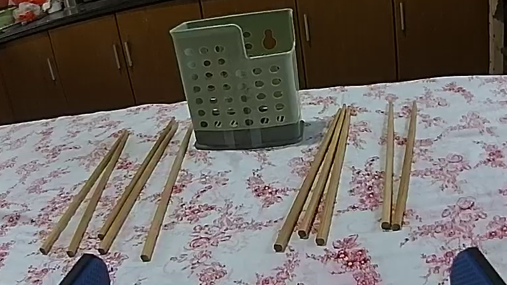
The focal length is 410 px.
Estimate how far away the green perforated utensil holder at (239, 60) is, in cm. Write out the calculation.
Actual size: about 12.9 cm
Opposite edges: (183, 89), (296, 75)
Size in pixels = sqrt((296 - 183)^2 + (89 - 75)^2) = 114 px
Depth = focal length * actual size / size in pixels = 410 * 12.9 / 114 = 46.4 cm
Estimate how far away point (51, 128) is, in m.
0.633
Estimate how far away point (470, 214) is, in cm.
30.8
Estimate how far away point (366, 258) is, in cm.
28.5
